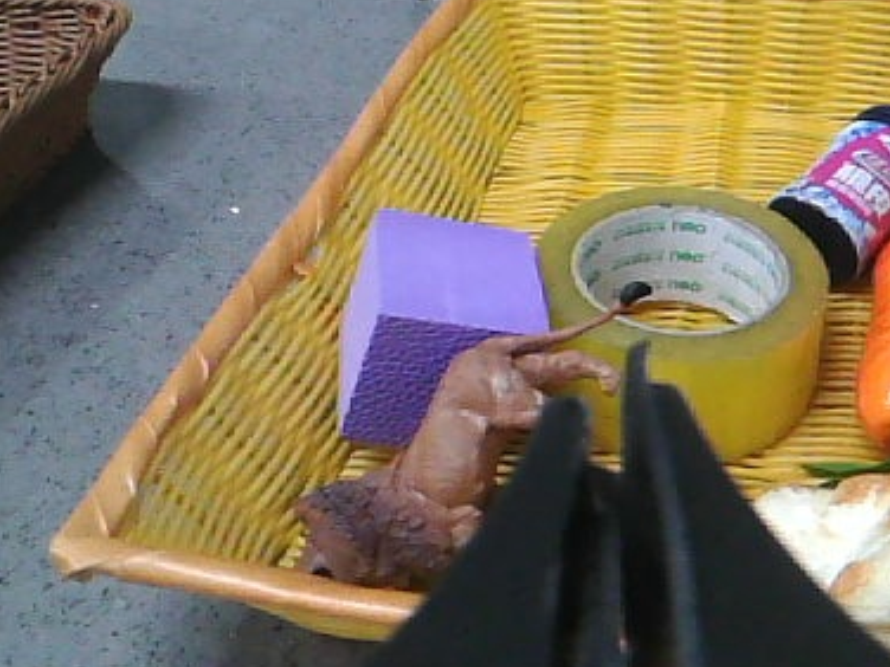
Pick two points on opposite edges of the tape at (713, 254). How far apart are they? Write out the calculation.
Physical size ≈ 11.3 cm
Opposite edges: (578, 207), (815, 384)
Apparent size = √((815 - 578)² + (384 - 207)²) = 296 px
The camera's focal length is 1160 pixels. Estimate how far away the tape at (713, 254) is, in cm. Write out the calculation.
Depth = focal length × physical size / apparent size = 1160 × 11.3 / 296 = 44.3 cm
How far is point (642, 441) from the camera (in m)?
0.099
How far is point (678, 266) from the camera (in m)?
0.479
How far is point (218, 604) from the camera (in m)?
0.380
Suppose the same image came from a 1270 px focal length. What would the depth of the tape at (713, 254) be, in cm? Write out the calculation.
Depth = focal length × physical size / apparent size = 1270 × 11.3 / 296 = 48.5 cm
